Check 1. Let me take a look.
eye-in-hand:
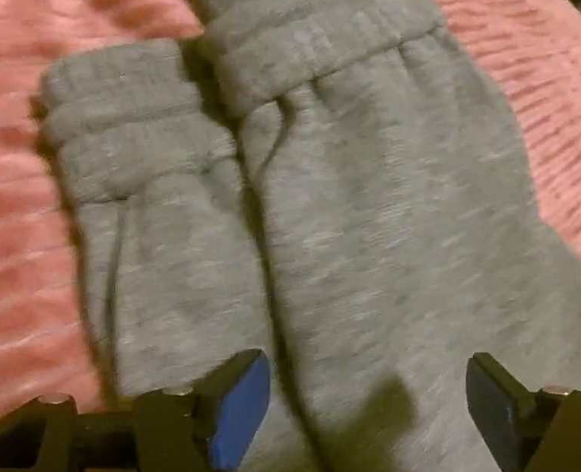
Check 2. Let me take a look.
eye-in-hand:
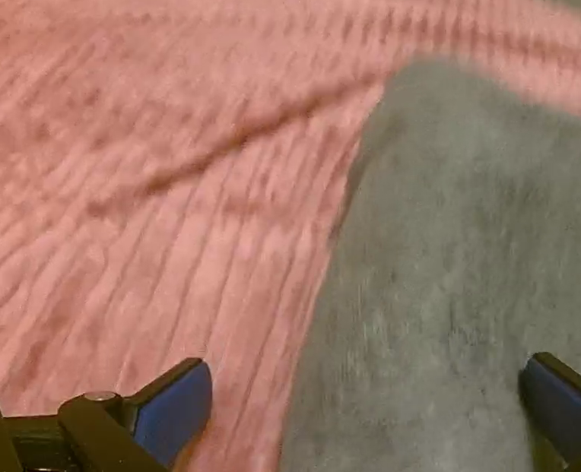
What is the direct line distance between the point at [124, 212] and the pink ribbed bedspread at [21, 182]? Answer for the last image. 0.061 meters
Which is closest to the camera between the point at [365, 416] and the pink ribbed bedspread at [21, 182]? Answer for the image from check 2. The point at [365, 416]
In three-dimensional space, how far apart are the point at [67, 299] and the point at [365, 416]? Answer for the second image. 0.126 meters
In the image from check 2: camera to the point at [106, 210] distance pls 0.243 meters
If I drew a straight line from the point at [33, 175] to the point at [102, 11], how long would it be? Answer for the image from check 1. 0.086 meters
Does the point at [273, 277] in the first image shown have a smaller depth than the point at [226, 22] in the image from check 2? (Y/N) Y
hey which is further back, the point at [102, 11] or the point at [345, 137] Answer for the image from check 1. The point at [102, 11]
